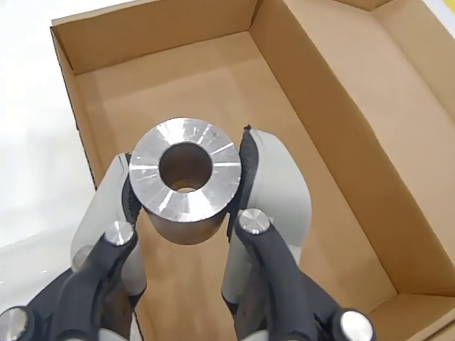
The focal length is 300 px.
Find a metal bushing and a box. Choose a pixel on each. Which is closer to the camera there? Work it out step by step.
Metal bushing: at (183, 203), depth ≈ 10.3 cm
Box: at (435, 201), depth ≈ 22.1 cm
Compare the depths: 10.3 < 22.1
Closer to the camera: metal bushing
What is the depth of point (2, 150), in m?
0.274
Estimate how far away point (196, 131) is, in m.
0.114
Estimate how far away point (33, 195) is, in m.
0.261
